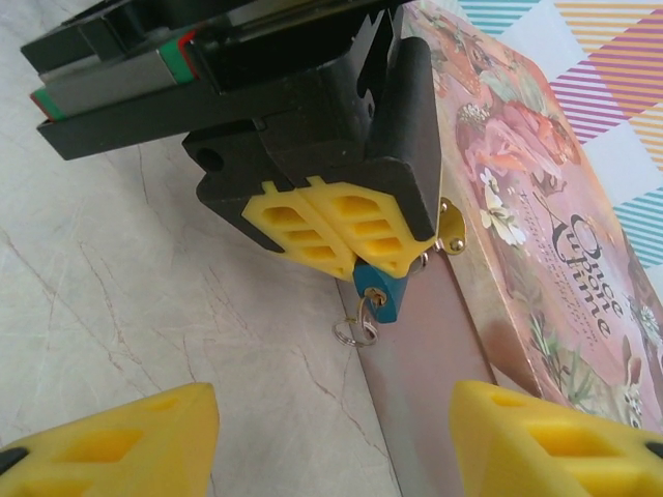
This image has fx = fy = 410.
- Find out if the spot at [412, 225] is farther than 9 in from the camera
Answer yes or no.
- no
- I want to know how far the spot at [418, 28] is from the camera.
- 188 mm, roughly.
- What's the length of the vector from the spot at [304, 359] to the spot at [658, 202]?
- Around 509 mm, point to point.
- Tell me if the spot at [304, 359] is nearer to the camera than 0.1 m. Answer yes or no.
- no
